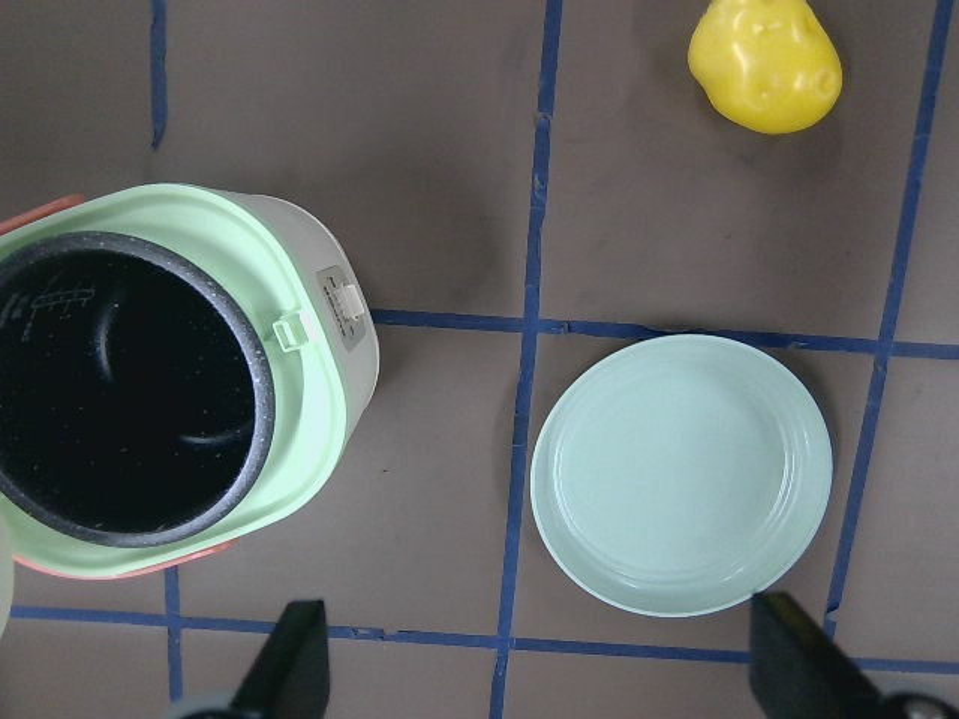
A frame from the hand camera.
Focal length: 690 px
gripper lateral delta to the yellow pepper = Right 14.6 centimeters
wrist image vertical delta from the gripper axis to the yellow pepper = Up 20.5 centimeters
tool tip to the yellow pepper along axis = 24.9 centimeters
